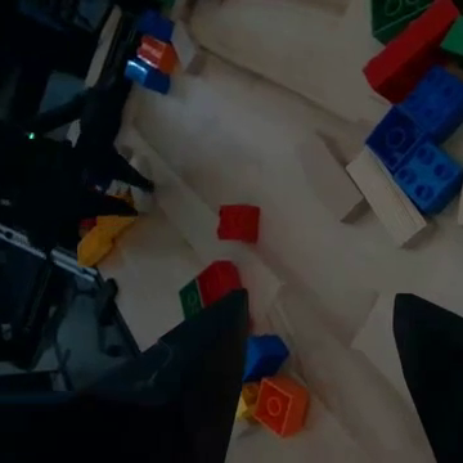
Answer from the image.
When swapping the small blue brick at (430, 174) and the green studded brick at (189, 293), which object travels toward the left of the frame: the small blue brick at (430, 174) or the green studded brick at (189, 293)? Answer: The small blue brick.
Advising a photographer using on-camera flash on two matching objects: which risks being underexposed, the green studded brick at (189, 293) or the small blue brick at (430, 174)? Answer: The green studded brick.
Turned upside down, would this picture show the small blue brick at (430, 174) on the gripper's left? Answer: Yes.
Gripper's leading side when heading for the green studded brick at (189, 293), camera view: left or right? Answer: Left.
Would `dist(the small blue brick at (430, 174)) < dist(the green studded brick at (189, 293))` evaluate to true, with dist measured from the camera? Answer: Yes.
